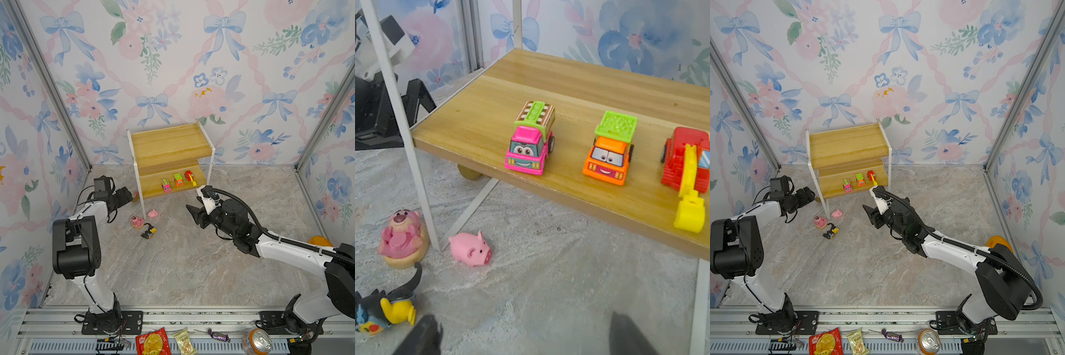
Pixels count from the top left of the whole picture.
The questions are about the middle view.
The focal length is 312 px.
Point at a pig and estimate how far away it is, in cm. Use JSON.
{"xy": [469, 248], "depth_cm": 34.8}
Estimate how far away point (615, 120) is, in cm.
23.6
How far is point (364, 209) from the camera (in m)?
0.430
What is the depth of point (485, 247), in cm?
35.6
